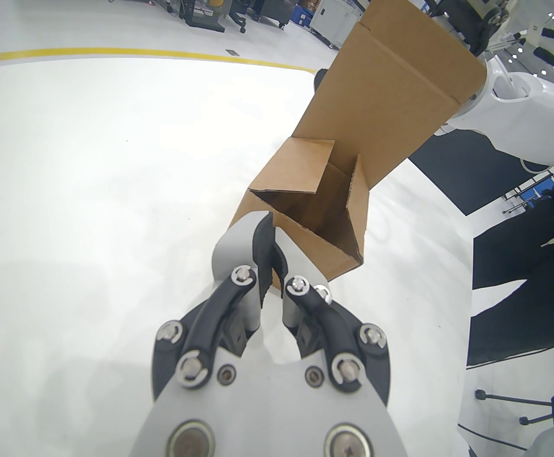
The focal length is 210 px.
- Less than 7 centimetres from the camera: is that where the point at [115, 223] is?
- Nope.
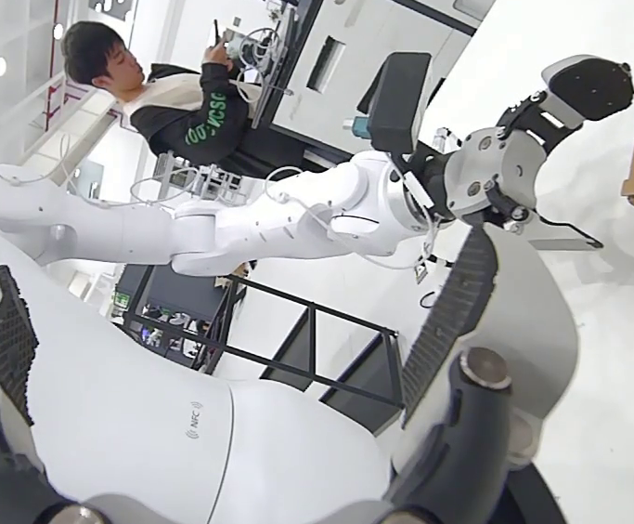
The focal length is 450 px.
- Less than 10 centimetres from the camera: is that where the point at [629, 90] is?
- Nope.
